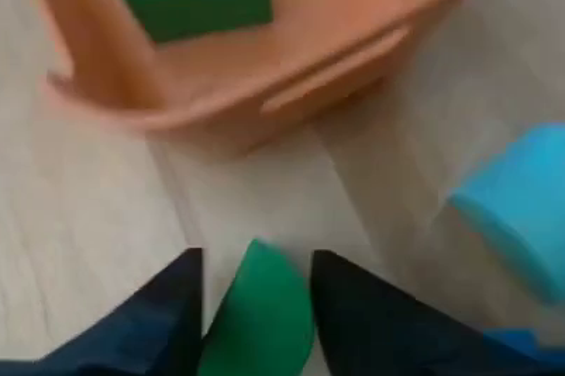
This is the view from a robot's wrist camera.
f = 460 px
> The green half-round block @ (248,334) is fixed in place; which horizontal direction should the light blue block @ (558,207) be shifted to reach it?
Left.
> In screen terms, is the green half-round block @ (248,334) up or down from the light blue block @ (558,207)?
Down.
